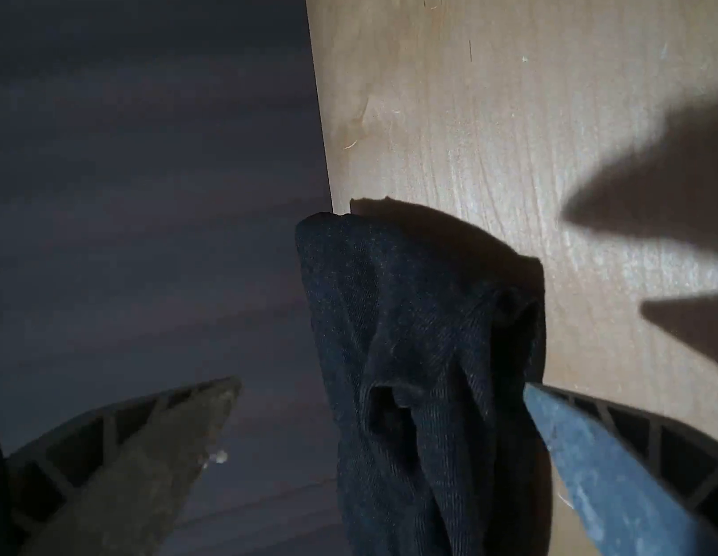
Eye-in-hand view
Input: From the camera, how far is the spot at pixel (601, 202)?
(A) 0.203 m
(B) 0.142 m
Output: (B)
Input: I want to know how far the spot at pixel (580, 226) is from the camera.
(A) 0.235 m
(B) 0.153 m
Output: (B)
Input: What's the straight distance from the black shorts at (410, 380) over to the spot at pixel (93, 490)?
(A) 0.082 m
(B) 0.138 m
Output: (B)
Input: Is the gap between the camera and the spot at pixel (93, 490) smaller than 0.033 m?
(A) No
(B) Yes
Output: (A)
Input: How far apart are the spot at pixel (684, 208) and the spot at pixel (580, 226) in real space, point to point?
(A) 0.042 m
(B) 0.016 m
(C) 0.026 m
(D) 0.010 m
Output: (A)
